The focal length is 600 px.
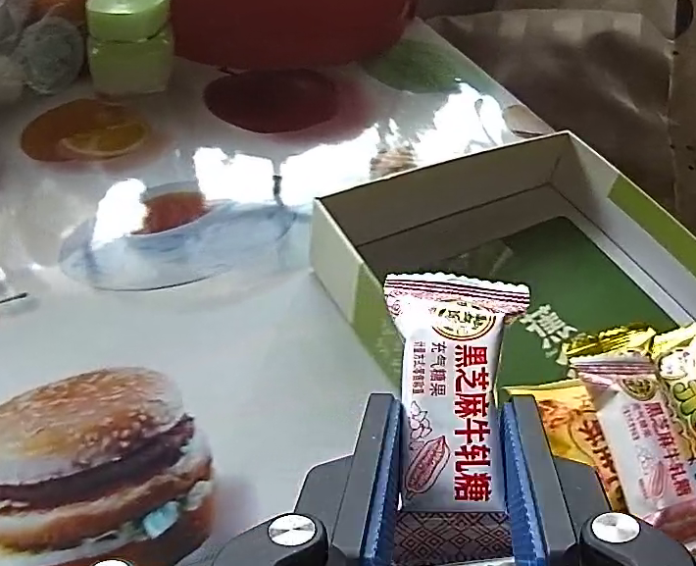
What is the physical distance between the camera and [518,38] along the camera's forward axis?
0.579 metres

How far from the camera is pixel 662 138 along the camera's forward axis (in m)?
0.539

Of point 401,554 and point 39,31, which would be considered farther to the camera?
point 39,31

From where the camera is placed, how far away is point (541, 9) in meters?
0.587

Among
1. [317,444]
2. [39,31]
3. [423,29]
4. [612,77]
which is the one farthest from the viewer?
[612,77]

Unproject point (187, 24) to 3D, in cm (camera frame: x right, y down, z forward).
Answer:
(-10.7, -16.2, 35.2)

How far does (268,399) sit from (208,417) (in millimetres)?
23

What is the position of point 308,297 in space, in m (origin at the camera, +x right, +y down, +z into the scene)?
(-0.016, 0.006, 0.248)

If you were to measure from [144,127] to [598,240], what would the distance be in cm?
25.3

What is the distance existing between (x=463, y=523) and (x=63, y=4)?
367mm

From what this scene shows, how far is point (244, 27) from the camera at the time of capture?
0.351 meters

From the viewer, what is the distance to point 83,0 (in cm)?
32.7

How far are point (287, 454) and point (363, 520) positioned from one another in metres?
0.121

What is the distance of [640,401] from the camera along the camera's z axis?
17.5 centimetres

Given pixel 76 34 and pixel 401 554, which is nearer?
pixel 401 554

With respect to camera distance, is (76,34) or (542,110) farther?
(542,110)

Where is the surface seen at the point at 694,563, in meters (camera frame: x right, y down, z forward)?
(0.045, 0.039, 0.066)

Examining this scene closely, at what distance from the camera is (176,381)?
0.706ft

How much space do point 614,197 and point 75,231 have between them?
260 millimetres

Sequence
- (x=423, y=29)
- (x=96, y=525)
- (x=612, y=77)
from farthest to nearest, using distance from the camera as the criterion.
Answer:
1. (x=612, y=77)
2. (x=423, y=29)
3. (x=96, y=525)

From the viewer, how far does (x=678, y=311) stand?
0.254m

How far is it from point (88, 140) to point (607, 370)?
11.12 inches

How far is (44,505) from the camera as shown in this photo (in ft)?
0.575
